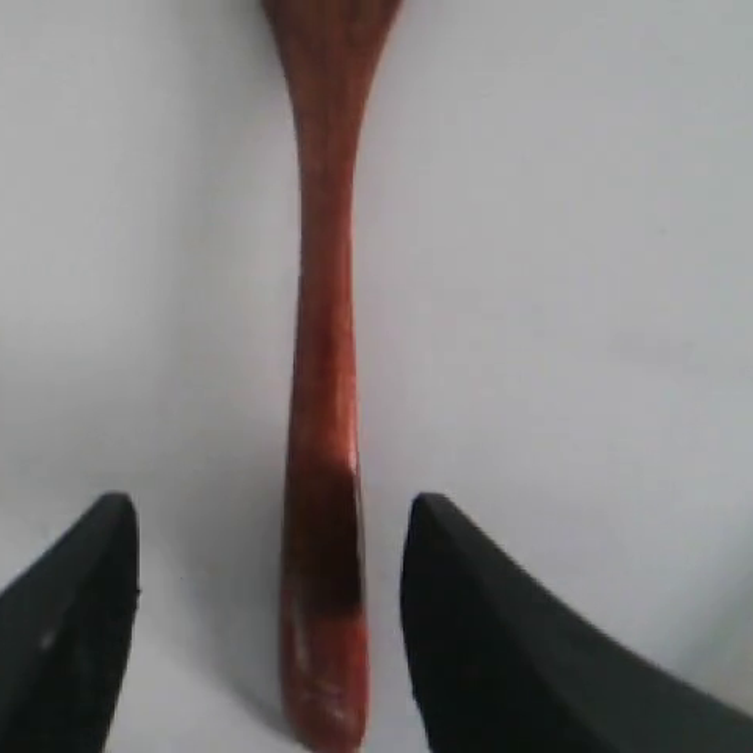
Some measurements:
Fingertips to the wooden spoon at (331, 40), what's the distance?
81 mm

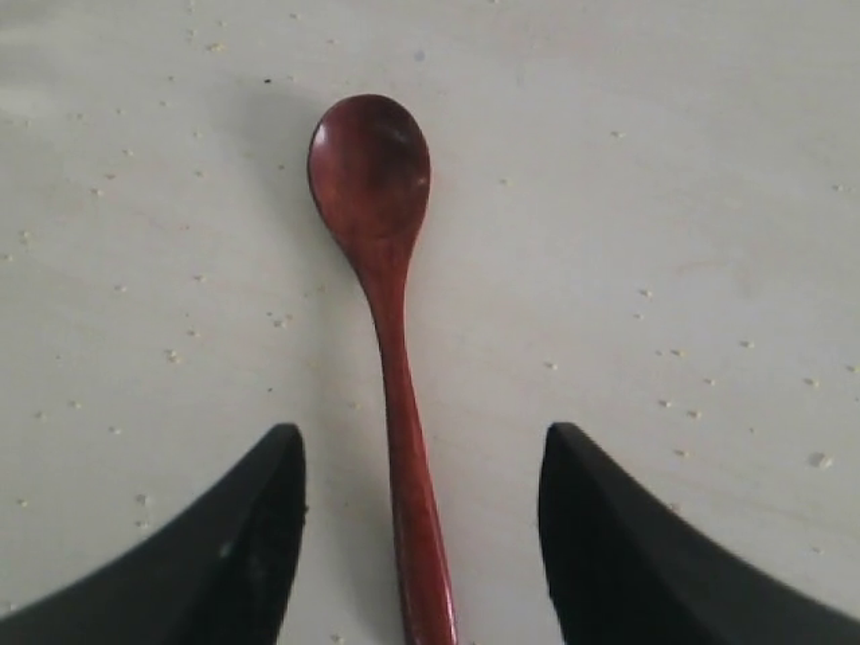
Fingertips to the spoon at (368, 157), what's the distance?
126 mm

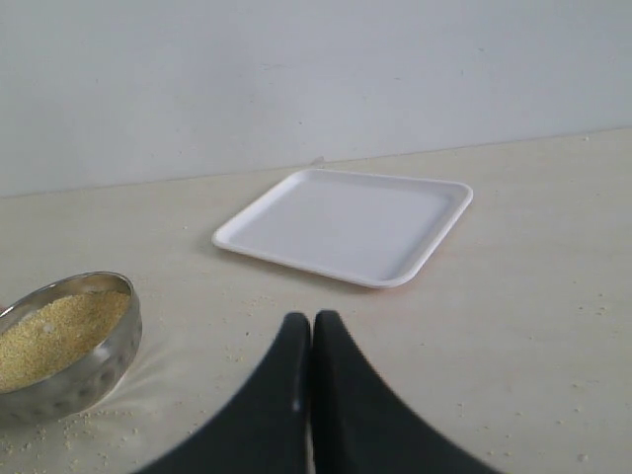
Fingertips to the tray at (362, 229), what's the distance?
413 mm

